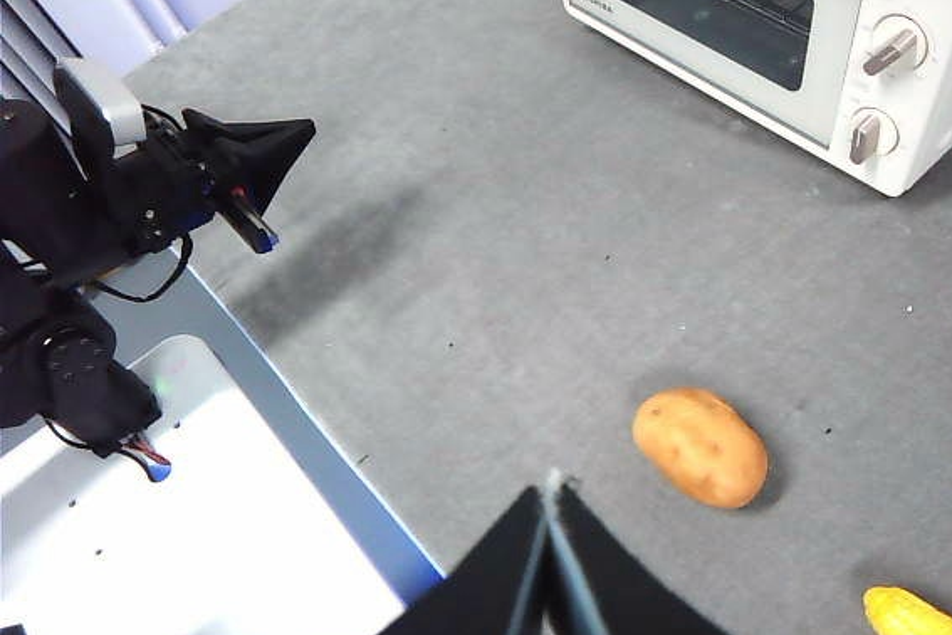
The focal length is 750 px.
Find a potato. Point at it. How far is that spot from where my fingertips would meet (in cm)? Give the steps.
Where the fingertips would meet: at (549, 503), depth ≈ 13.4 cm
Potato: at (689, 430), depth ≈ 46.9 cm
Forward = object depth - fingertip depth = 46.9 - 13.4 = 33.5 cm
Right of the fingertips ≈ 8.6 cm
Down from the fingertips ≈ 2.0 cm
Distance = √(forward² + right² + down²) = √(33.5² + 8.6² + 2.0²) = 34.6 cm
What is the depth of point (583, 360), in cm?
56.7
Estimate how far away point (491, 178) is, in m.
0.667
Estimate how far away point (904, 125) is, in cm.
51.0
